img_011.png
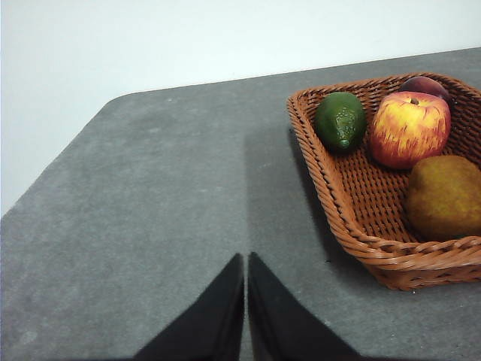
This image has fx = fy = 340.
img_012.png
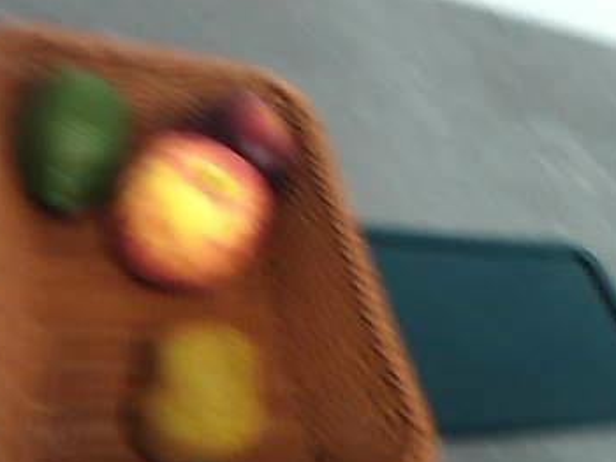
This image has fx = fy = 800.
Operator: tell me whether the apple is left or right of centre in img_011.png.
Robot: right
